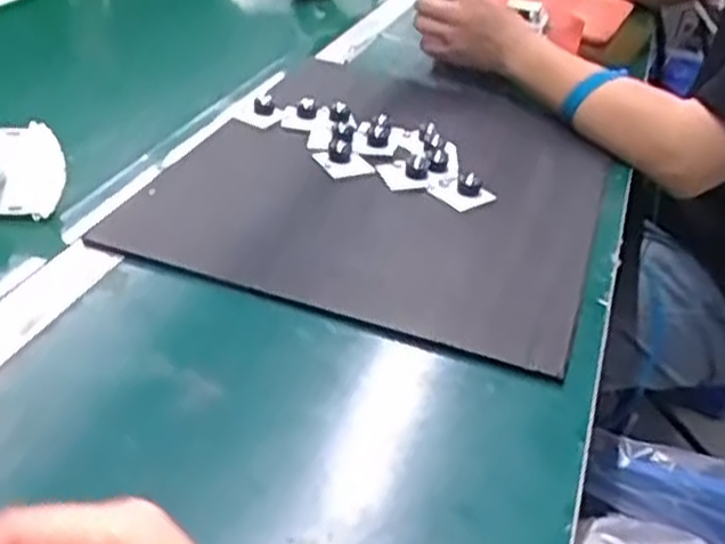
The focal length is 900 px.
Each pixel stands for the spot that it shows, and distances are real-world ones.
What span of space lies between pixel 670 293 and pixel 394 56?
412 mm

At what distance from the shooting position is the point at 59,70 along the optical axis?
177.6 centimetres

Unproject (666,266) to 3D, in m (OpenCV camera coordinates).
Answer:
(0.342, -0.006, 1.020)

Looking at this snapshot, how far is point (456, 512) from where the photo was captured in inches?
19.06

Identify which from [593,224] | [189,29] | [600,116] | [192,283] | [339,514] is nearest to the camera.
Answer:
[339,514]

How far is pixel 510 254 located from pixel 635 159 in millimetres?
290

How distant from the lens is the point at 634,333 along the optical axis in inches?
39.93

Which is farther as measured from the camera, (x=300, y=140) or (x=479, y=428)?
(x=300, y=140)

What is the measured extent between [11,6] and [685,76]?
1246mm

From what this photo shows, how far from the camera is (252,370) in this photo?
56.0 centimetres

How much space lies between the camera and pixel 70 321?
0.57m

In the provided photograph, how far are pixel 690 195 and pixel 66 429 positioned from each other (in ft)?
2.22

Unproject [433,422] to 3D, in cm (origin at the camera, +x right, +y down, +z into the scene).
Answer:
(4.3, 9.1, 54.4)

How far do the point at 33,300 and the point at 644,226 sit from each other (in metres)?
0.69

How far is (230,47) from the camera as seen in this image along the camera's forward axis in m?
1.83

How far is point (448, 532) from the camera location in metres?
0.47

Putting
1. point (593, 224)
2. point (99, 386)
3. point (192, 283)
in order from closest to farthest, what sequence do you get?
point (99, 386), point (192, 283), point (593, 224)

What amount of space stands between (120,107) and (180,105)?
126mm

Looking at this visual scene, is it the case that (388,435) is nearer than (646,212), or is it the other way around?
(388,435)

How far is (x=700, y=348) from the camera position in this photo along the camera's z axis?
103.4 cm

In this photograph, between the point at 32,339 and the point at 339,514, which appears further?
the point at 32,339

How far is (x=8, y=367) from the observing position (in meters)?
0.53

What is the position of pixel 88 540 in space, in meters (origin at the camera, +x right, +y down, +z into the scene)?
(-0.084, 0.082, 0.275)
